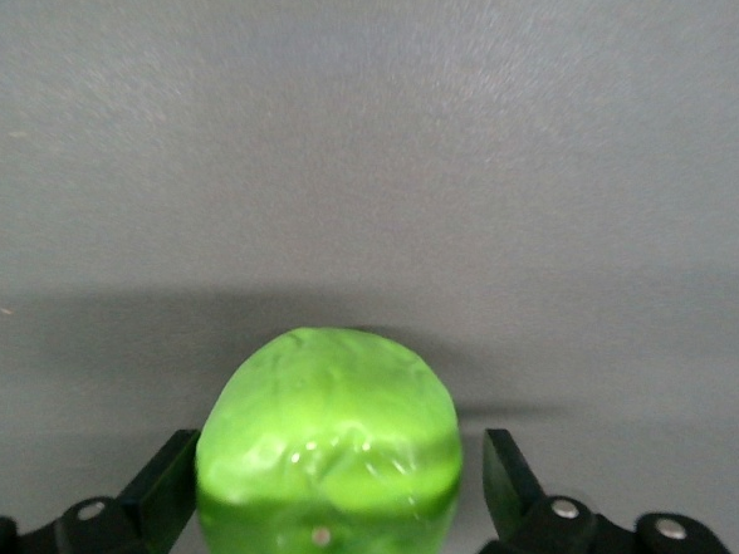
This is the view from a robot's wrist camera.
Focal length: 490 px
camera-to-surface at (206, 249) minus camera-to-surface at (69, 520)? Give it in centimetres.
The surface at (206, 249) is farther by 6.9 cm.
